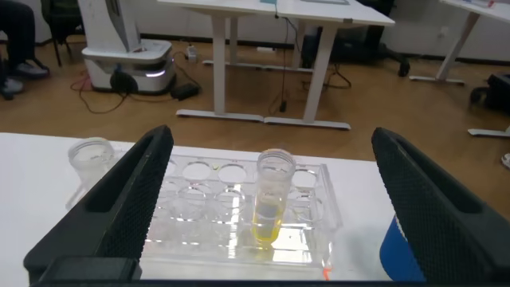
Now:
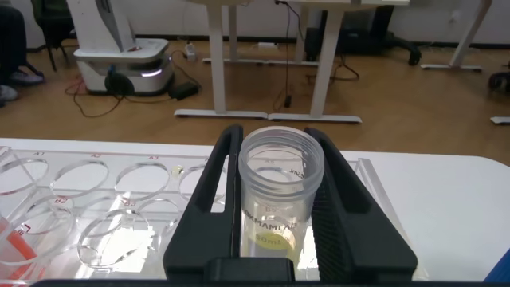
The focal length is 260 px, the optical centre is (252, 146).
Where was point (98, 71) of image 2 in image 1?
[104, 69]
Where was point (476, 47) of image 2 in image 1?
[463, 61]
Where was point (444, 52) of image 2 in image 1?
[432, 64]
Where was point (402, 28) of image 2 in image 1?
[394, 39]
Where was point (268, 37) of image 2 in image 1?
[267, 42]
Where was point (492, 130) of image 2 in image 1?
[468, 141]
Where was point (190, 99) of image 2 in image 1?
[191, 99]
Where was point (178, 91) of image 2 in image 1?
[179, 92]
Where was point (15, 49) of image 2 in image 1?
[24, 44]
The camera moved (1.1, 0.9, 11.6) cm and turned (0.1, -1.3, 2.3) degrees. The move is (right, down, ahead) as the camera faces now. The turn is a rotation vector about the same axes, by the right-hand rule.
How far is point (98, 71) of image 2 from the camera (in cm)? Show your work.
Same point in image 1: (104, 69)
Lens distortion: small
Without the rotation = (104, 69) rotated by (-0.1, 1.3, -2.3) degrees = (109, 76)
Disparity in x = 109 - 98 = 11 px
Pixels from centre = 109 - 252 = -143 px
Depth = (focal length * move right - pixels from centre * move ahead) / disparity = (260 * 1.1 - (-143) * 11.6) / 11 = (286 - (-1658.8)) / 11 = 1944.8 / 11 = 176.8 cm
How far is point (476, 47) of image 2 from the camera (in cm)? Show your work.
Same point in image 1: (463, 61)
Lens distortion: small
Without the rotation = (463, 61) rotated by (-0.1, 1.3, -2.3) degrees = (469, 51)
Disparity in x = 469 - 476 = -7 px, too small to triangulate
Depth by eye ≈ 296.5 cm
